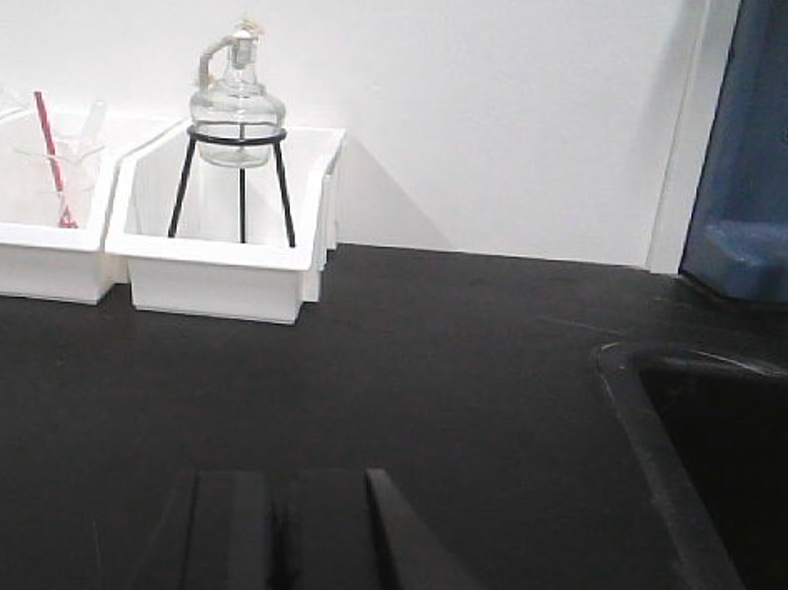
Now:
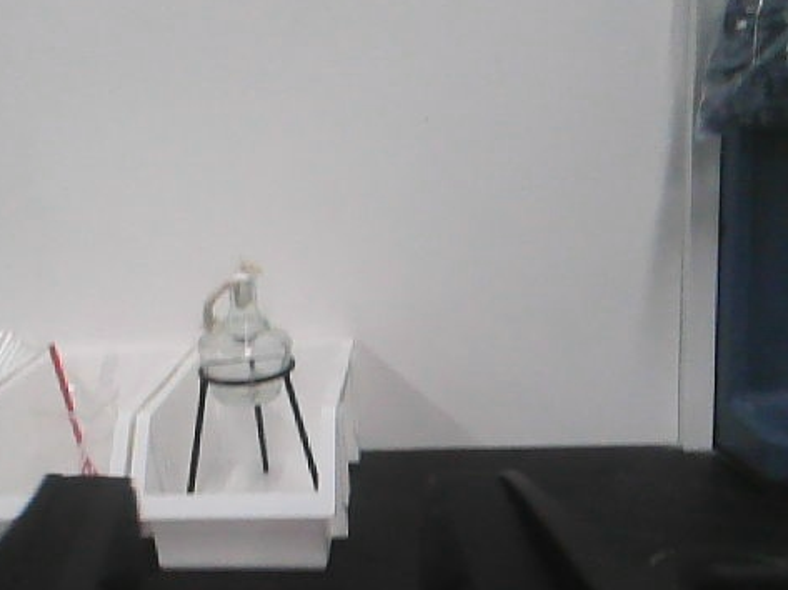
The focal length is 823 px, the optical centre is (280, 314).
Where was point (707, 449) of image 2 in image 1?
[672, 272]
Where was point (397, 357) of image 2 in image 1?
[387, 153]
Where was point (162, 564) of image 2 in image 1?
[136, 303]
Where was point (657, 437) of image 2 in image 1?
[625, 260]
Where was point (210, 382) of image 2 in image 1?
[199, 139]
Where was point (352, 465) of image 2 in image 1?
[329, 250]
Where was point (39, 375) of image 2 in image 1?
[22, 122]
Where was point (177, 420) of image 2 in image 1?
[161, 175]
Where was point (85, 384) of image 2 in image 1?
[70, 141]
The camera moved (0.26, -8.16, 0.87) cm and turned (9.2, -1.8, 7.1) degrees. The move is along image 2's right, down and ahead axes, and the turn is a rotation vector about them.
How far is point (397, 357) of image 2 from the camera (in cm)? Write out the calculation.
Same point in image 1: (387, 153)
Lens distortion: small
Without the rotation = (387, 153) rotated by (-9.2, 1.8, -7.1) degrees = (399, 273)
Disparity in y = 273 - 357 = -84 px
Pixels from centre = 273 - 314 = -41 px
Depth = (focal length * move down - pixels from centre * move ahead) / disparity = (823 * (-8.16) - (-41) * 0.87) / (-84) = (-6715.68 - (-35.67)) / (-84) = -6680.01 / (-84) = 79.5 cm
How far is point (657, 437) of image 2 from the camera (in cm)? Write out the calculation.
Same point in image 1: (625, 260)
Lens distortion: small
Without the rotation = (625, 260) rotated by (-9.2, 1.8, -7.1) degrees = (654, 348)
Disparity in y = 348 - 437 = -89 px
Pixels from centre = 348 - 314 = 34 px
Depth = (focal length * move down - pixels from centre * move ahead) / disparity = (823 * (-8.16) - 34 * 0.87) / (-89) = (-6715.68 - 29.58) / (-89) = -6745.26 / (-89) = 75.8 cm
